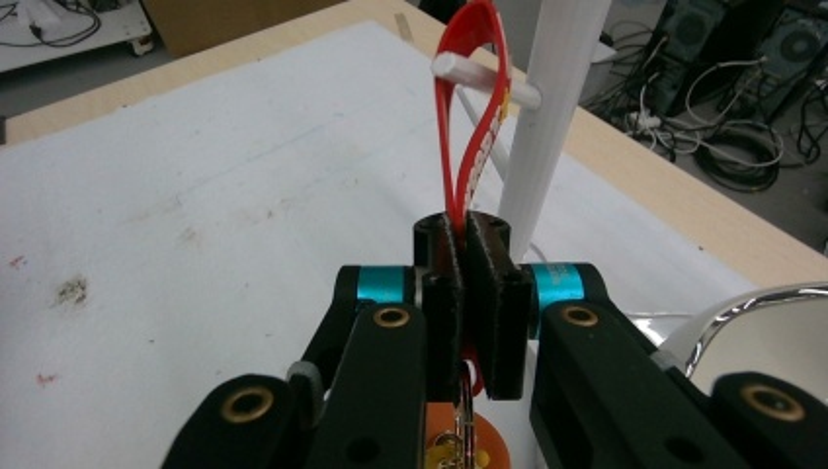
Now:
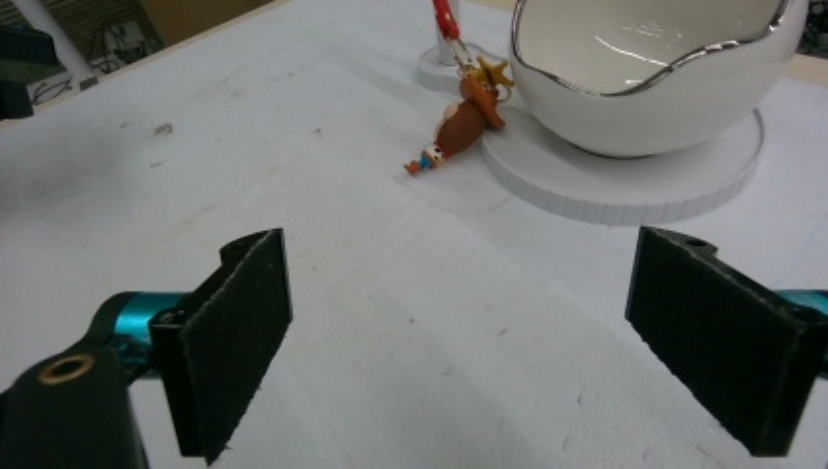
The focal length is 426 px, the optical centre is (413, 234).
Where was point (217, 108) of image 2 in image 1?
[158, 262]
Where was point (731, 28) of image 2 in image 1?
out of view
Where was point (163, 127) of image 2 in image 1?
[72, 287]
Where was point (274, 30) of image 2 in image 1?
[256, 105]
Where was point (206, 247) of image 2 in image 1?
out of view
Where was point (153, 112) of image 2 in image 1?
[65, 242]
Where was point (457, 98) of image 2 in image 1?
hidden
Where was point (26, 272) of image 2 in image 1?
out of view
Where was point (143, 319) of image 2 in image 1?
on the gripper
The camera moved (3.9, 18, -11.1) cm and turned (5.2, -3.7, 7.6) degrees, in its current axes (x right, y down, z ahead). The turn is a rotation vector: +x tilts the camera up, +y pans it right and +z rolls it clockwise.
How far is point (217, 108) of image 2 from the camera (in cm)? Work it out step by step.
Same point in image 1: (158, 262)
Lens distortion: small
With the camera's turn undone = (158, 262) rotated by (-5.2, 3.7, -7.6) degrees = (199, 331)
Disparity in y = 331 - 108 = 223 px
Pixels from centre = 331 - 234 = 97 px
Depth = (focal length * move down - pixels from centre * move ahead) / disparity = (426 * 18 - 97 * (-11.1)) / 223 = (7668 - (-1076.7)) / 223 = 8744.7 / 223 = 39.2 cm
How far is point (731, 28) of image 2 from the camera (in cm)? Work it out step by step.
Same point in image 1: out of view, so can't triangulate
Depth ~ 22.4 cm
